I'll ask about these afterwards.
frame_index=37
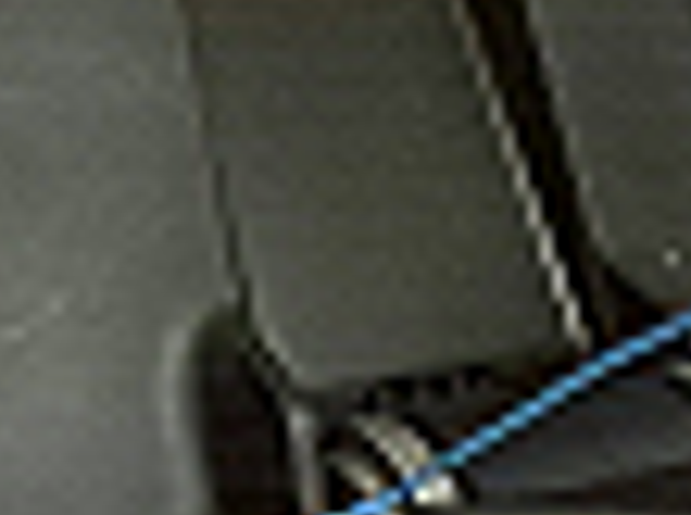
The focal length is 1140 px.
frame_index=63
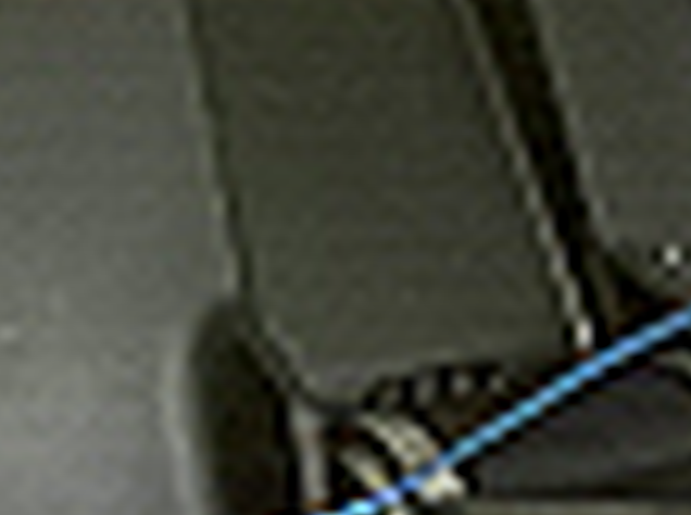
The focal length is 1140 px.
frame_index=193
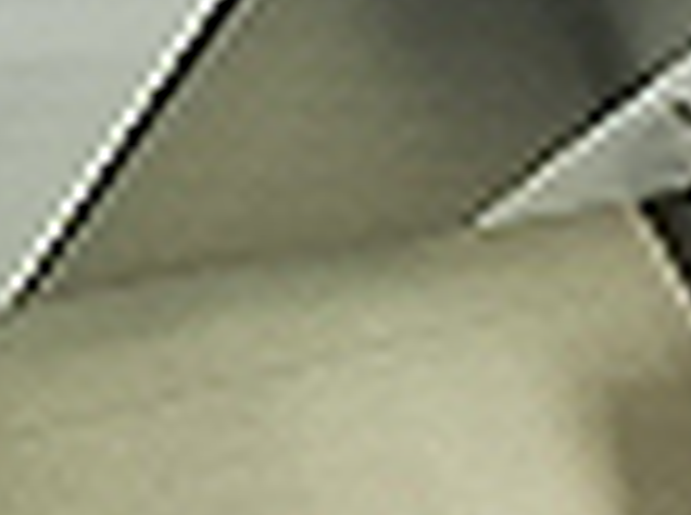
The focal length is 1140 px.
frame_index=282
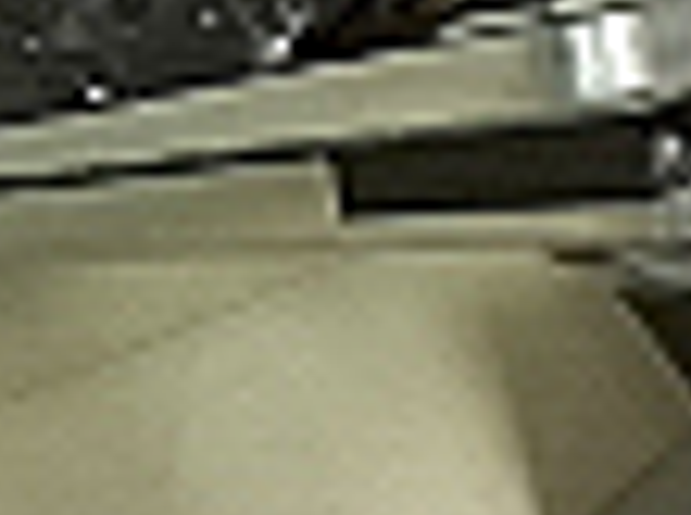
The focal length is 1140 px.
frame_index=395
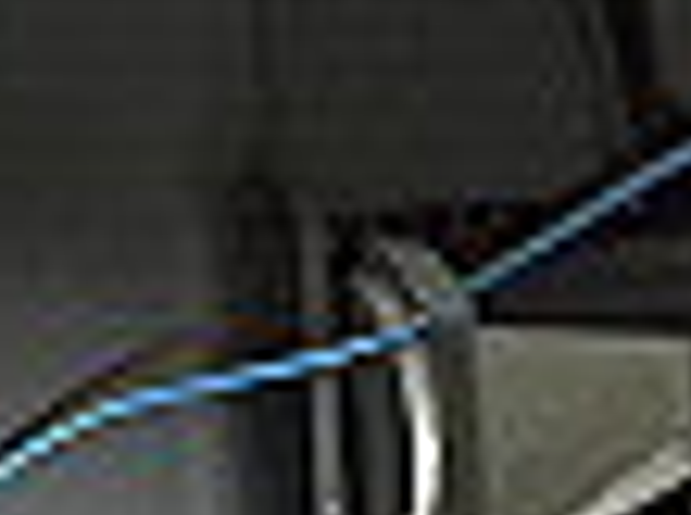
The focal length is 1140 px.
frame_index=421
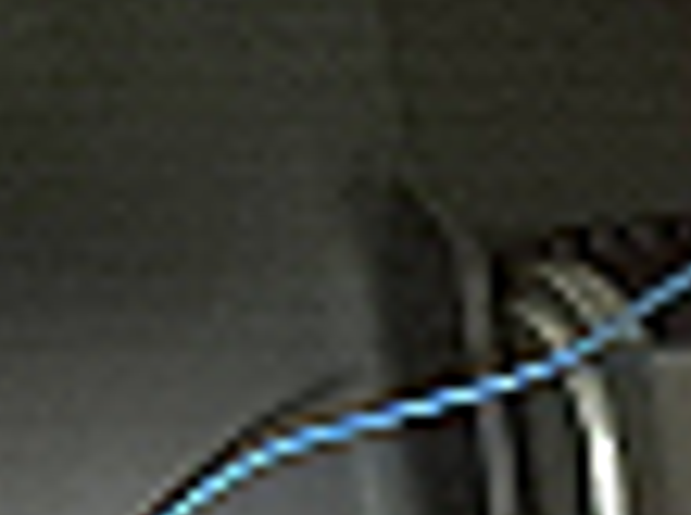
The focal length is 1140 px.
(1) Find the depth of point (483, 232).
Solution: 47.5 centimetres
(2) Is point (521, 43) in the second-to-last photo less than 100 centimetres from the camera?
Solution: Yes
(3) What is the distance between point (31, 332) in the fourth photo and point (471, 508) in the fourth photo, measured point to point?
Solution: 54.8 centimetres
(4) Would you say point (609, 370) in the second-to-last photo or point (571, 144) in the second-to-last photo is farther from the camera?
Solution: Point (571, 144) in the second-to-last photo
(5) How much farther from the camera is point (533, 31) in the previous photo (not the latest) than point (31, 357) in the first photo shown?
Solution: 8.6 centimetres
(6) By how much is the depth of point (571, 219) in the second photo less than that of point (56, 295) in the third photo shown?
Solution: 52.6 centimetres
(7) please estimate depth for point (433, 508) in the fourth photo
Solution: 131.7 centimetres
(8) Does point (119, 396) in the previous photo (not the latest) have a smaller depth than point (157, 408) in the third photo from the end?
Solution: Yes
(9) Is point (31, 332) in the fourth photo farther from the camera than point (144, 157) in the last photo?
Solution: Yes
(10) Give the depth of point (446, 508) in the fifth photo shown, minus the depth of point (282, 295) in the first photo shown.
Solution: -16.8 centimetres
